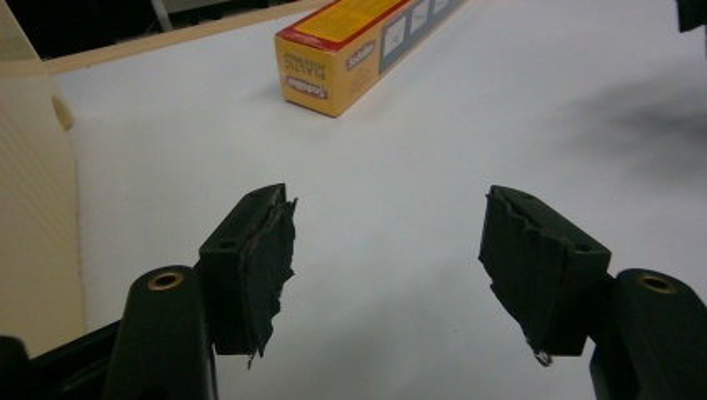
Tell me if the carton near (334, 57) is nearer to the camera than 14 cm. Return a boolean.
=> False
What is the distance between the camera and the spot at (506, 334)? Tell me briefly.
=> It's roughly 16.3 cm from the lens.
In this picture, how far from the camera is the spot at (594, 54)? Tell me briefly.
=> Looks like 34.1 cm.
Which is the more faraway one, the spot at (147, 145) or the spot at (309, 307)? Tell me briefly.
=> Farther: the spot at (147, 145)
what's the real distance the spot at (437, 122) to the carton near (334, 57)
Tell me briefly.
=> Close to 9.0 cm.
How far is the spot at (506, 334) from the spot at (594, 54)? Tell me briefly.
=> My estimate is 31.1 cm.
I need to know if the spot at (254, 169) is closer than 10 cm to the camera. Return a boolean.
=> False
